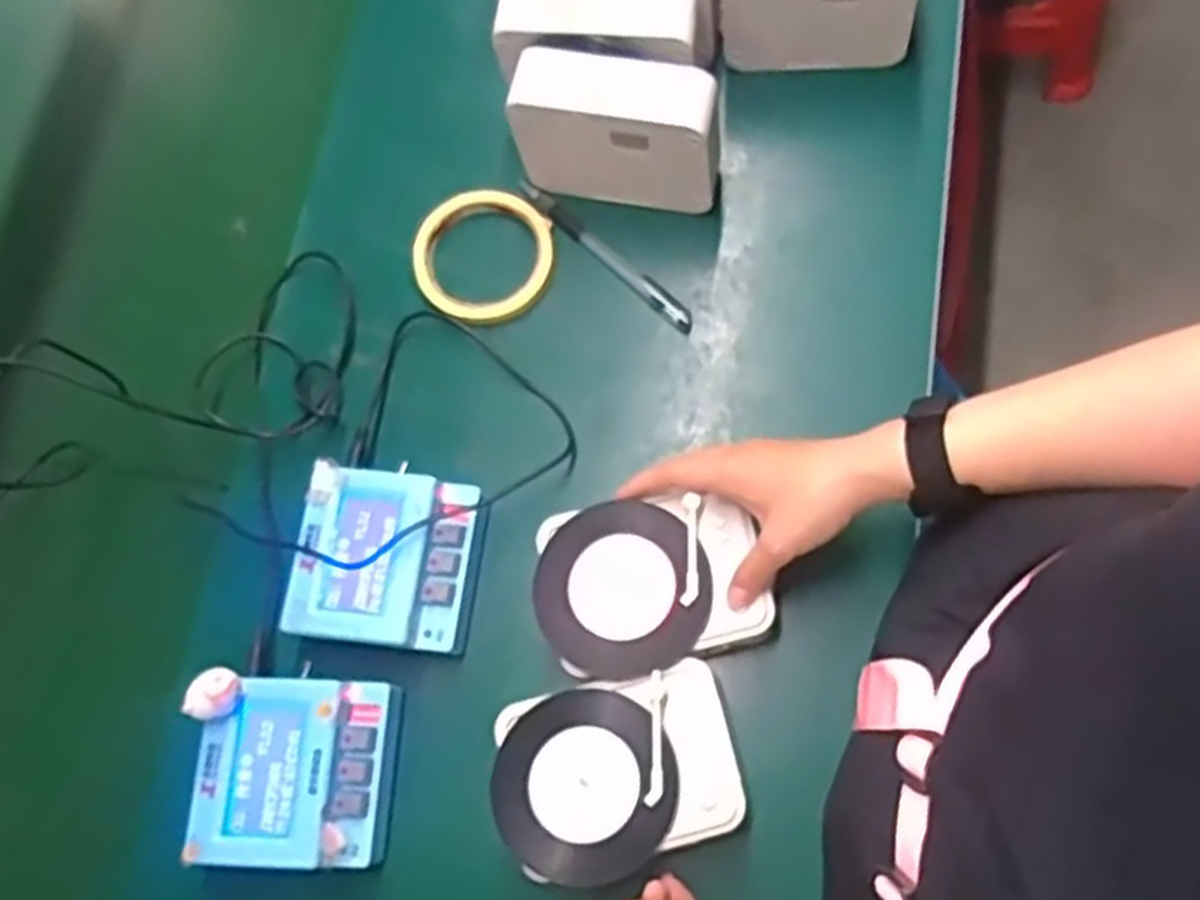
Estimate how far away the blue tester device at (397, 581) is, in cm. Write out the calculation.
Edges: (299, 541), (478, 570)
Real size across the line of sight ≈ 11.0 cm
Apparent size = √((478 - 299)² + (570 - 541)²) = 181 px
Focal length ≈ 990 px
Distance from the camera = focal length × real size / apparent size = 990 × 11.0 / 181 = 60.2 cm
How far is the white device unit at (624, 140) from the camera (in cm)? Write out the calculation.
Edges: (504, 112), (719, 142)
Real size across the line of sight ≈ 14.1 cm
Apparent size = √((719 - 504)² + (142 - 112)²) = 217 px
Distance from the camera = focal length × real size / apparent size = 990 × 14.1 / 217 = 64.3 cm
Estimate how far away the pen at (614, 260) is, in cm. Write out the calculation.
Edges: (522, 182), (692, 328)
Real size across the line of sight ≈ 15.1 cm
Apparent size = √((692 - 522)² + (328 - 182)²) = 224 px
Distance from the camera = focal length × real size / apparent size = 990 × 15.1 / 224 = 66.7 cm
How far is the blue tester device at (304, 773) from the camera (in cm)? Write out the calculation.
Edges: (194, 775), (393, 773)
Real size across the line of sight ≈ 11.3 cm
Apparent size = √((393 - 194)² + (775 - 773)²) = 199 px
Distance from the camera = focal length × real size / apparent size = 990 × 11.3 / 199 = 56.2 cm
